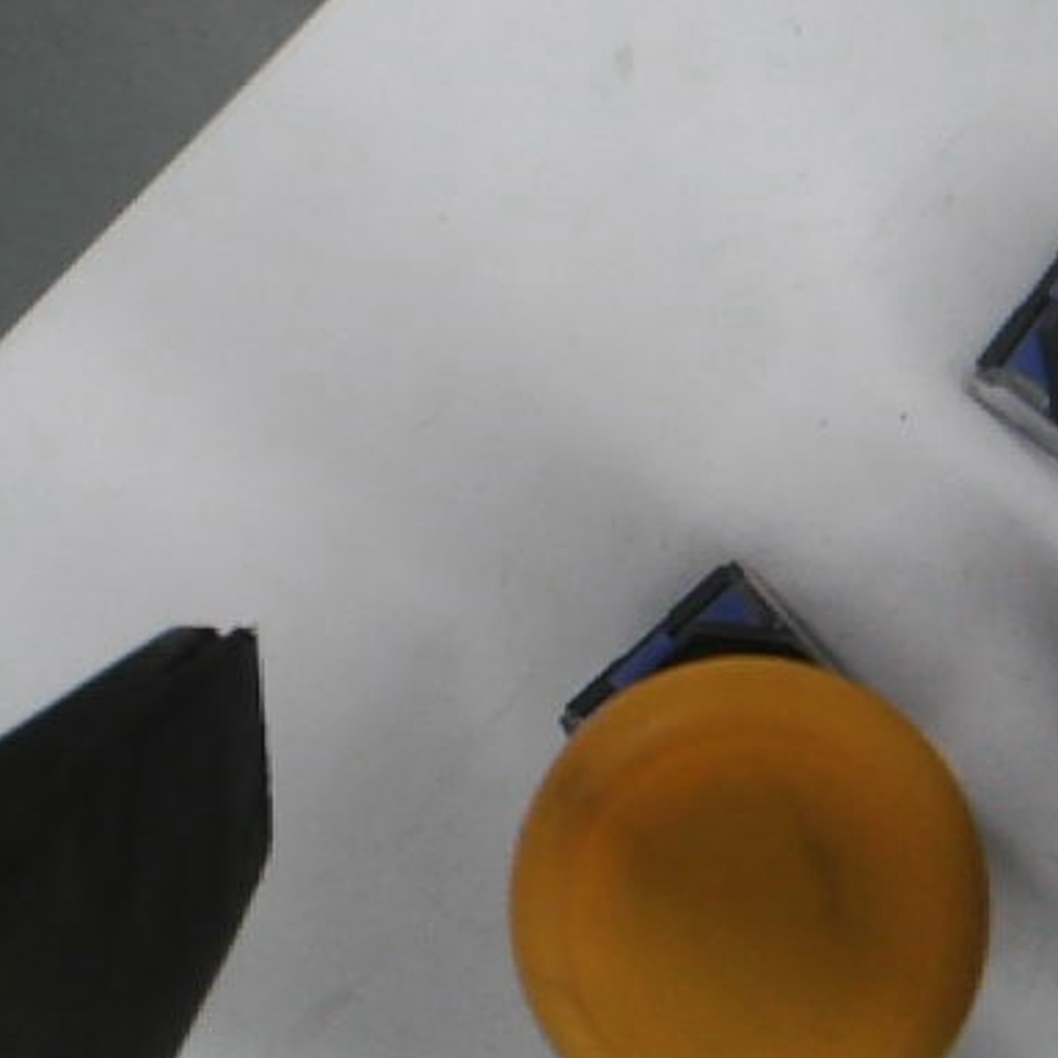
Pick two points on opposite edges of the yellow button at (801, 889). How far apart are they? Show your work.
True size: about 3.7 cm
Endpoints: (513, 889), (984, 889)
Size in the image = 984 - 513 = 471 px
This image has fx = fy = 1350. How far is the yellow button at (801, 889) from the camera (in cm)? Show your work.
Distance = focal length * true size / size in the image = 1350 * 3.7 / 471 = 10.6 cm
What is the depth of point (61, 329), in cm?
18.4
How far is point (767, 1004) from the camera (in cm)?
10.4
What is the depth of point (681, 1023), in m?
0.104
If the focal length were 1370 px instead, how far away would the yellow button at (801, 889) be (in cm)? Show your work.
Distance = focal length * true size / size in the image = 1370 * 3.7 / 471 = 10.8 cm
